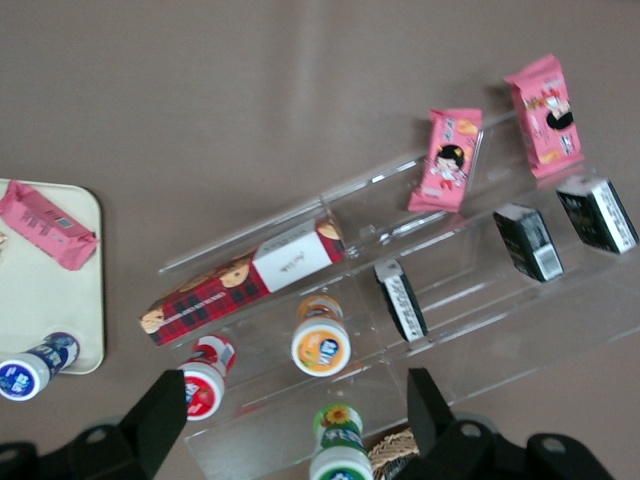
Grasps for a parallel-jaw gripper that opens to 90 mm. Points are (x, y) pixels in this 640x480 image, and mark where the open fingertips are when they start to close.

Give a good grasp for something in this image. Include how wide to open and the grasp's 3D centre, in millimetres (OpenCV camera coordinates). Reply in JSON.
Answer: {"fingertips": [[515, 200], [529, 281]], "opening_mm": 88, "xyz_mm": [206, 2, 398]}

